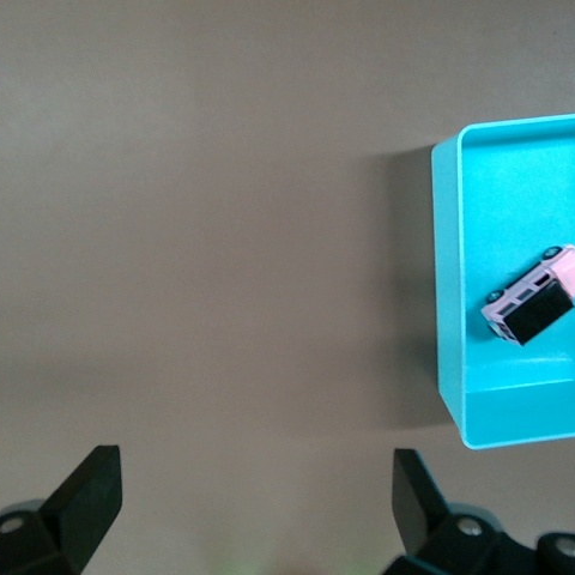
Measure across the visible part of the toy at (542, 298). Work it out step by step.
Physical span ≈ 5.9 cm
Endpoints: (524, 274), (558, 318)
Span in pixels = √((558 - 524)² + (318 - 274)²) = 56 px
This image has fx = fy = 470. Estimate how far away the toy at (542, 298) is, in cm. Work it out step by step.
Depth = focal length × physical span / span in pixels = 470 × 5.9 / 56 = 49.5 cm
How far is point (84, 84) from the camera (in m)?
0.469
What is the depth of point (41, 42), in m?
0.458
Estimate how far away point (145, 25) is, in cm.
45.8
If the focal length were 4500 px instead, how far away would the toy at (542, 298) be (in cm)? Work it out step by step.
Depth = focal length × physical span / span in pixels = 4500 × 5.9 / 56 = 474.1 cm
